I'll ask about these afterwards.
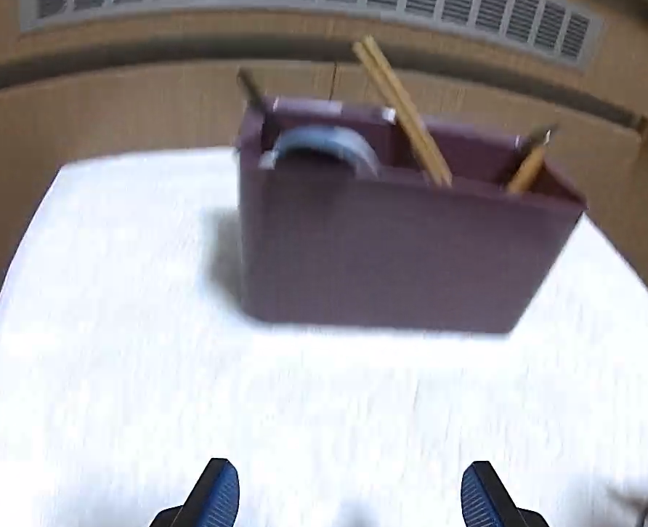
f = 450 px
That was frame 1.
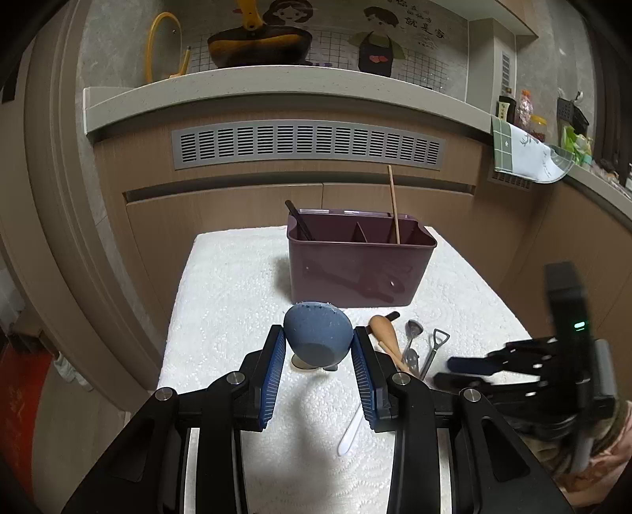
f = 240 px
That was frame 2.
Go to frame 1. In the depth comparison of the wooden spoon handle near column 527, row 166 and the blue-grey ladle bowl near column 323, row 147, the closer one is the blue-grey ladle bowl.
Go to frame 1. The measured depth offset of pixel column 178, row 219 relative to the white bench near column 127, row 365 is 10 cm.
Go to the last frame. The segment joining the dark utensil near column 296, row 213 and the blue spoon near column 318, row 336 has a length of 24 cm.
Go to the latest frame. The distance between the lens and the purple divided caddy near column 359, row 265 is 29 cm.
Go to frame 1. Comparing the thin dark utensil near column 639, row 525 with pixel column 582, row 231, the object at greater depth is pixel column 582, row 231.
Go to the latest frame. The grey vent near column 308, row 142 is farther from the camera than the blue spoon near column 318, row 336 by 32 cm.
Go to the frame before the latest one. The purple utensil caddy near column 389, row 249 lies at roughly 22 cm from the camera.
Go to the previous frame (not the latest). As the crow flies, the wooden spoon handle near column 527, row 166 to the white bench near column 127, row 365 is 25 cm.
